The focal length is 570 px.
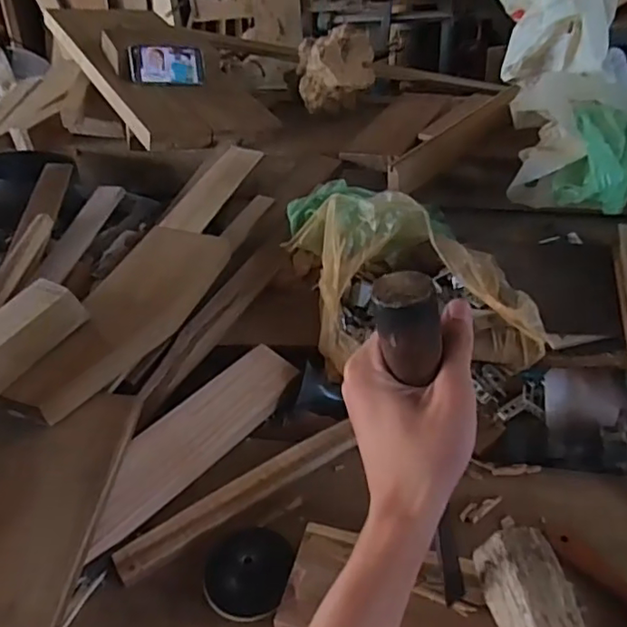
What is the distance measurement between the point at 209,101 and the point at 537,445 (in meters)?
0.88

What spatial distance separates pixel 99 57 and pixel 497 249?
892mm

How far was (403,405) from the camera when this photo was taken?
1.035 feet

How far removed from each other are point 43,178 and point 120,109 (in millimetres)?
230

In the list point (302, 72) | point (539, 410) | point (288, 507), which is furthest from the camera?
point (302, 72)

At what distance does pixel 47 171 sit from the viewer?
947mm

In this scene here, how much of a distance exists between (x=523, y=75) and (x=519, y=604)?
0.85 meters

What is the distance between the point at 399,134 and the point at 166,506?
759 millimetres

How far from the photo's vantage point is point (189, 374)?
28.20 inches

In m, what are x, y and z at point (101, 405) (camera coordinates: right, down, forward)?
(-0.234, 0.102, 0.633)

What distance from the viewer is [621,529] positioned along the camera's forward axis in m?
0.56

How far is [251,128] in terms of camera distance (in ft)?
3.63

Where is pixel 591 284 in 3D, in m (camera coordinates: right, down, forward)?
(0.377, -0.039, 0.778)

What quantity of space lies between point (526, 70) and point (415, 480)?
887mm

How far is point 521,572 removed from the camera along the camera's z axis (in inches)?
17.03

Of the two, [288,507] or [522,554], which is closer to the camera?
[522,554]

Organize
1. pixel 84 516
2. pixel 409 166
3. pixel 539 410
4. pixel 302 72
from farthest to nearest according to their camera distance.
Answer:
pixel 302 72, pixel 409 166, pixel 539 410, pixel 84 516

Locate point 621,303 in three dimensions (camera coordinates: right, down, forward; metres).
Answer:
(0.389, -0.012, 0.724)

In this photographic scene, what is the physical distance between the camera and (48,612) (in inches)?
19.17

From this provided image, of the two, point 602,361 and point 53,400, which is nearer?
point 53,400

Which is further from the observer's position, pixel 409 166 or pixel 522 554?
pixel 409 166

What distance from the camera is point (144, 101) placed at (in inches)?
43.21

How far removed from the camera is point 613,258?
0.78 m
